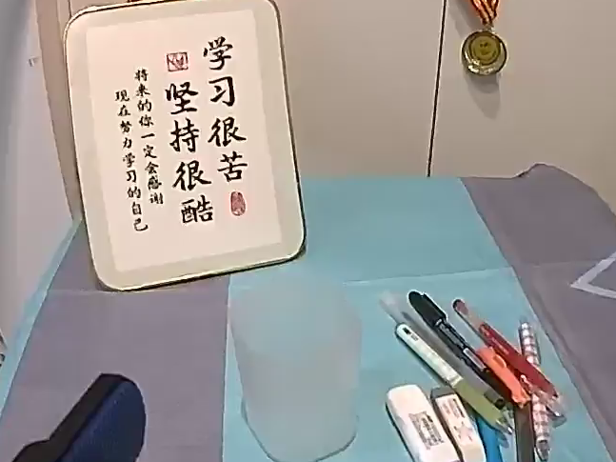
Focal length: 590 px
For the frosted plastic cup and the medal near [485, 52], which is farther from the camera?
I'd go with the medal.

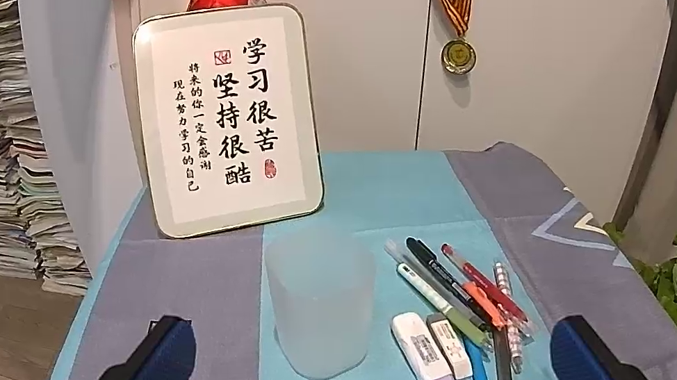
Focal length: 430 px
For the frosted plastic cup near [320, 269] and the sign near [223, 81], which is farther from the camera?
I'd go with the sign.

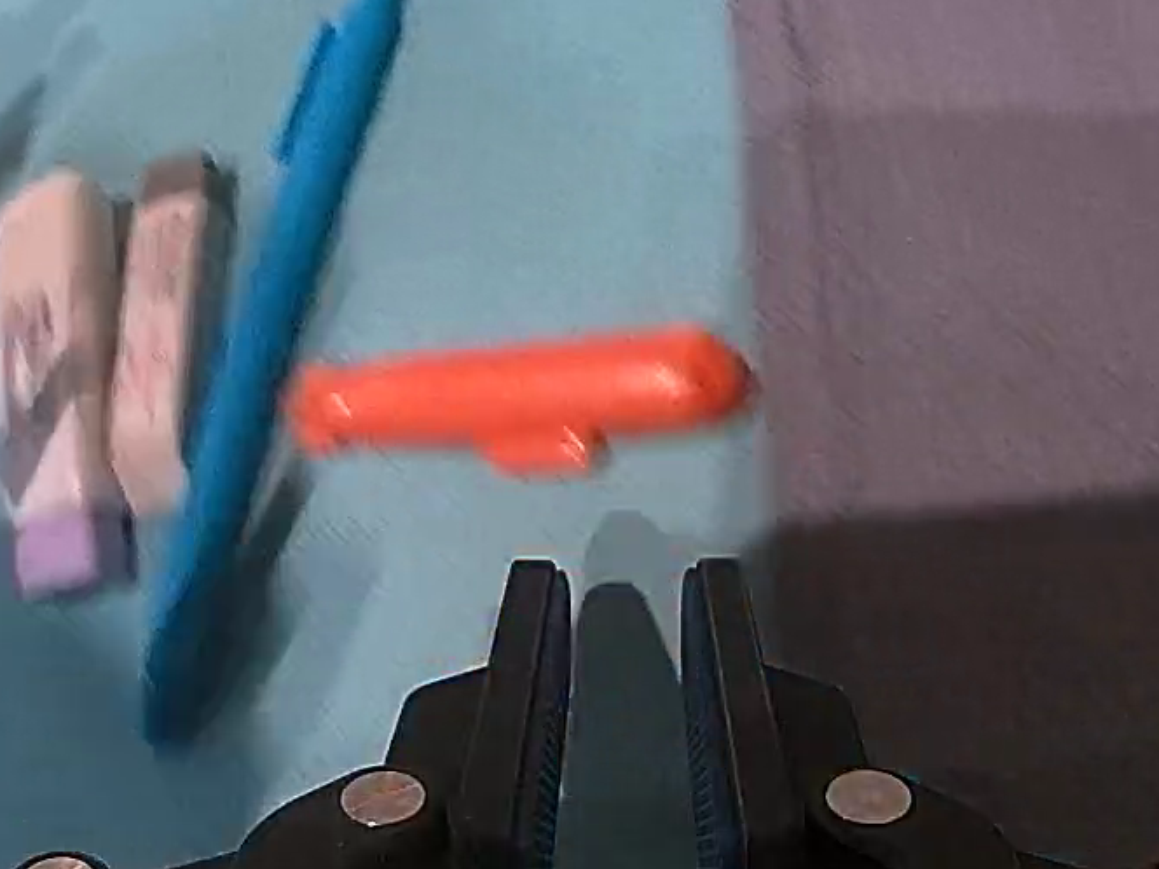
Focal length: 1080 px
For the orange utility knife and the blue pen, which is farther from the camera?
I'd go with the blue pen.

